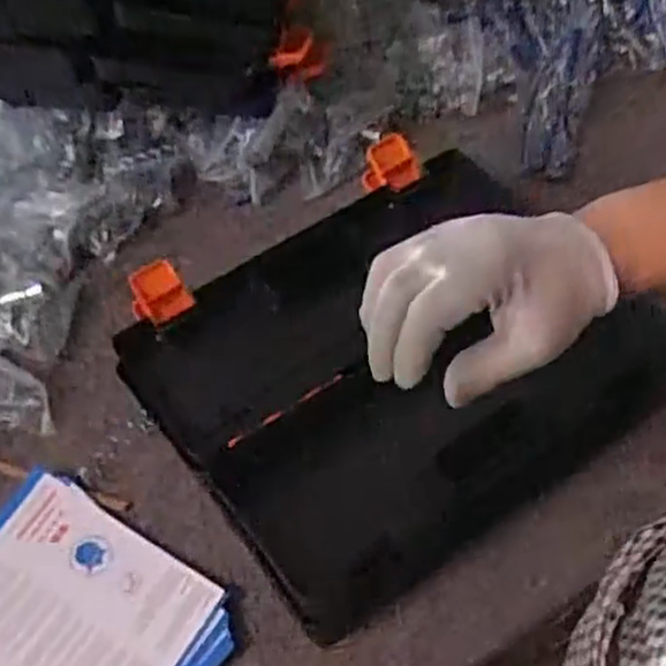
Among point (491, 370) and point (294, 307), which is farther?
point (294, 307)

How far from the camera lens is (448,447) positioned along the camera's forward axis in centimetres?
61.7

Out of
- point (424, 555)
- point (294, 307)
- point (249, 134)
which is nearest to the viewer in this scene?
point (424, 555)

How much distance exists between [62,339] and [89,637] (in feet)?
0.873

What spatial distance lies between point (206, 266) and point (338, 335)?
21.2 cm

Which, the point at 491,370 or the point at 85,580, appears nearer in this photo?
the point at 491,370

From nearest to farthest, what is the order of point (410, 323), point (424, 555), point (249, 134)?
point (410, 323) < point (424, 555) < point (249, 134)

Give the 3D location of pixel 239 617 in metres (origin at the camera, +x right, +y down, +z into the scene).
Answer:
(-0.069, 0.208, 0.592)

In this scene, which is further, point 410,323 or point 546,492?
point 546,492

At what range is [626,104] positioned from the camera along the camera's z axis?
84.4cm

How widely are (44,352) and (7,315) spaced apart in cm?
4.4

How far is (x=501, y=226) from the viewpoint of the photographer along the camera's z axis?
16.58 inches

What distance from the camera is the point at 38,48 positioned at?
0.766 meters

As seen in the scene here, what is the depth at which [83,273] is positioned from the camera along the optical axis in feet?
2.634

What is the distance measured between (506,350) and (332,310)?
0.272 m

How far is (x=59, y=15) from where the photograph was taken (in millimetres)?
725

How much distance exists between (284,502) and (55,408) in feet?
0.762

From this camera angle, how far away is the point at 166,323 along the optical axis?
2.219 feet

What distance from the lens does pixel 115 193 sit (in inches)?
32.02

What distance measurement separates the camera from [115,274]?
0.803 metres

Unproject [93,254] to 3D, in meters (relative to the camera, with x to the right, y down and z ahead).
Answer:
(-0.220, -0.069, 0.808)

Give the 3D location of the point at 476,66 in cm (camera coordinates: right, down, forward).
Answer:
(14.3, -25.7, 85.3)

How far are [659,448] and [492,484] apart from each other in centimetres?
13.4
